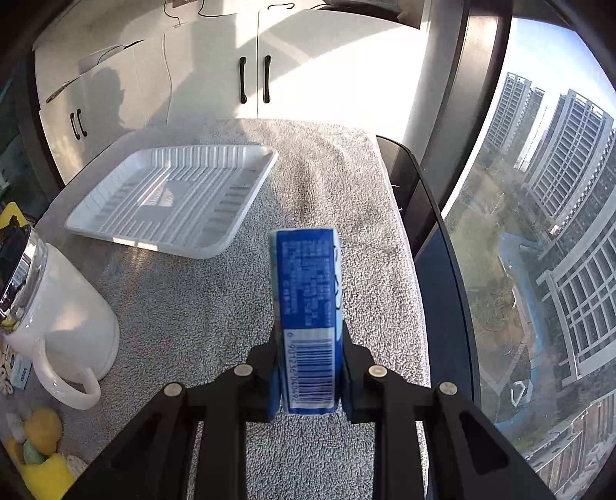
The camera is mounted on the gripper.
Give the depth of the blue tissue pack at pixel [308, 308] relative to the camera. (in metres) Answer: around 0.078 m
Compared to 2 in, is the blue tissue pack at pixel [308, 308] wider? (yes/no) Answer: no
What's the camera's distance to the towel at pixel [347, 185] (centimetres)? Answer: around 29.1 cm
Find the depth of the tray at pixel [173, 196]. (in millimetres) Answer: around 259 mm
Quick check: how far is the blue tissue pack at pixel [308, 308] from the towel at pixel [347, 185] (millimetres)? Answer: around 249 mm
